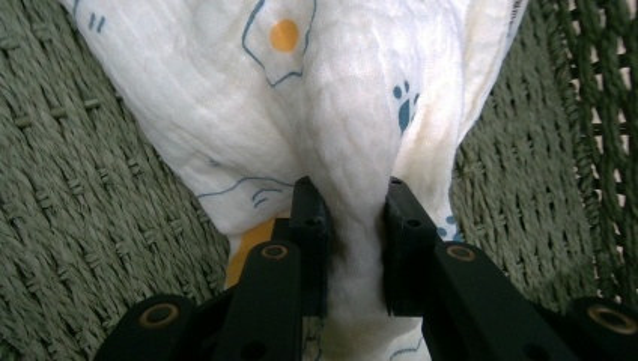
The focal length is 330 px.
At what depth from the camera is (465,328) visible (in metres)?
0.055

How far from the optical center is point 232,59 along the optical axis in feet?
0.295

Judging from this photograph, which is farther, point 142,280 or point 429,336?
point 142,280

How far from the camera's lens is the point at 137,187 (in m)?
0.117

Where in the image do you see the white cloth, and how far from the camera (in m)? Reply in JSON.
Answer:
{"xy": [330, 97], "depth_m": 0.081}

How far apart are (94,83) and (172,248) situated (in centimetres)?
6.3

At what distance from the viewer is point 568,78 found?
14.6cm

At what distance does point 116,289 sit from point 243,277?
84 millimetres

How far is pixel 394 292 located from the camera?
8.0 centimetres

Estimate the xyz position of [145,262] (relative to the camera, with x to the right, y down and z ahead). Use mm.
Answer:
(-63, 30, 119)

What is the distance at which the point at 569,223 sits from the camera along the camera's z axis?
0.521 ft

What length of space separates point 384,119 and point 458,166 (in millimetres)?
74

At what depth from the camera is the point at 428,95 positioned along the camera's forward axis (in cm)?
9.7

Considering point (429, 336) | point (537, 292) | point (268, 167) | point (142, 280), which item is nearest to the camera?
point (429, 336)

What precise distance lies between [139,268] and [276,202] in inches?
2.43

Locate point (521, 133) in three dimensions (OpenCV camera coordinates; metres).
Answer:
(0.093, -0.021, 0.147)

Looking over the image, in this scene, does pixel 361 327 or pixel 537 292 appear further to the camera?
pixel 537 292

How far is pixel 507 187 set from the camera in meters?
0.149
